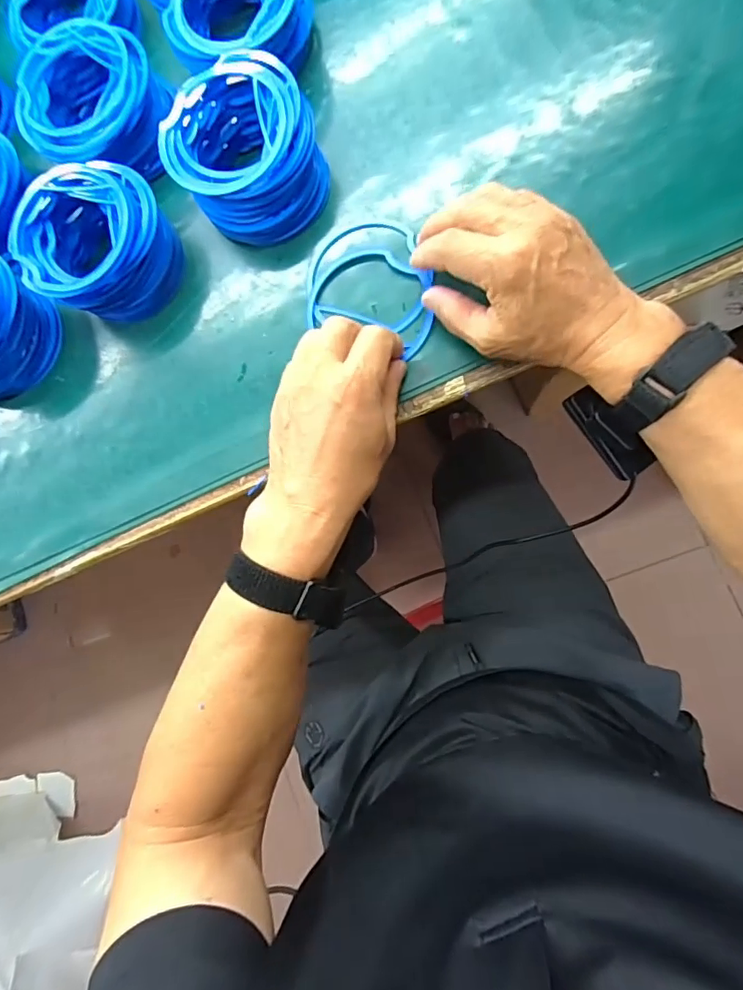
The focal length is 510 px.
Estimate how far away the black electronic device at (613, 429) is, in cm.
34.9
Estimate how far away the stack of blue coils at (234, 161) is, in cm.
37.8
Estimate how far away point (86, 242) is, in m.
0.366
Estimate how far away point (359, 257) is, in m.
0.373
